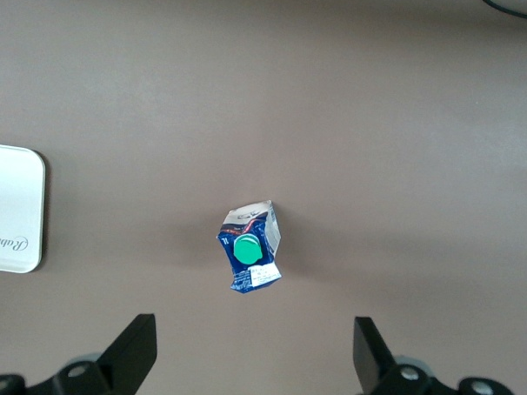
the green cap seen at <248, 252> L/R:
left
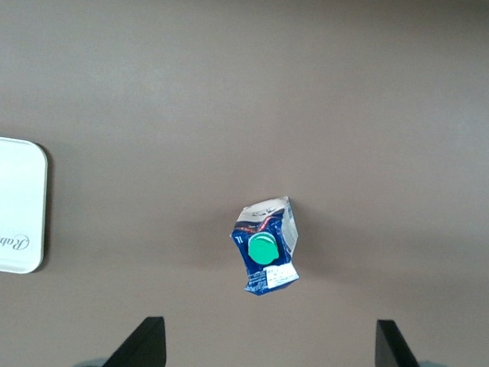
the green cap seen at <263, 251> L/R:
left
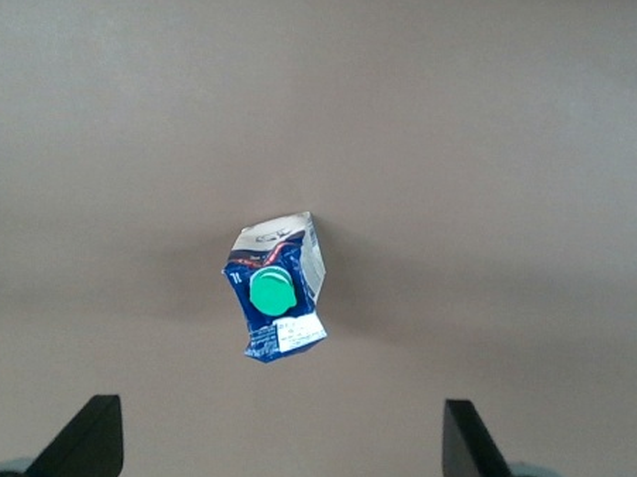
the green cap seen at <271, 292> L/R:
left
